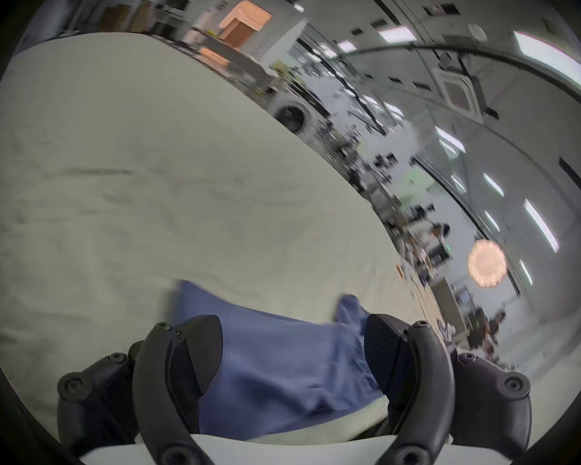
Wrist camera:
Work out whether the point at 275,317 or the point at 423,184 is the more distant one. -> The point at 423,184.
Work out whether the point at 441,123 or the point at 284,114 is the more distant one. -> The point at 441,123.
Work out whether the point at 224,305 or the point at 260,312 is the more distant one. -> The point at 260,312.
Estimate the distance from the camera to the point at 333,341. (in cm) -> 24.7 cm.
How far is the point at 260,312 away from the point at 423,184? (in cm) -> 612.1 cm.
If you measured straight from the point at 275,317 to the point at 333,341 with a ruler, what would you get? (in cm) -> 10.7 cm.
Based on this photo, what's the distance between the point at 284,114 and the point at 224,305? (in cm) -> 219.5 cm.
